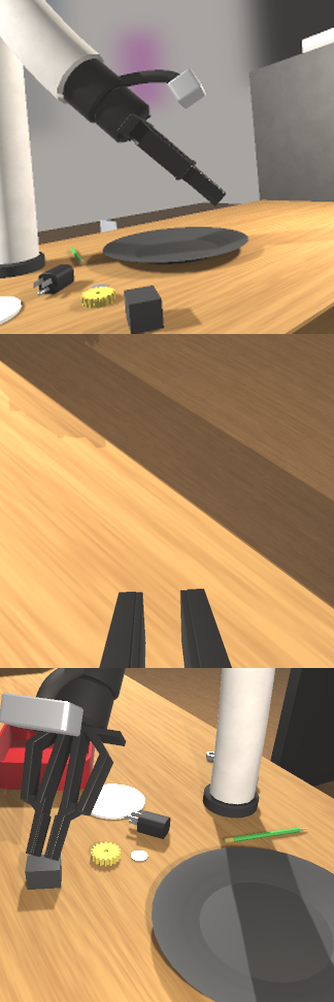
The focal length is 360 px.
### Guess how far pixel (222, 384) is from the lens.
44.3 inches

### Can you see whether pixel (154, 510) or pixel (292, 447) is farther from the camera?
pixel (292, 447)

### Depth difference? pixel (259, 365) vs. pixel (272, 516).
9.6 inches

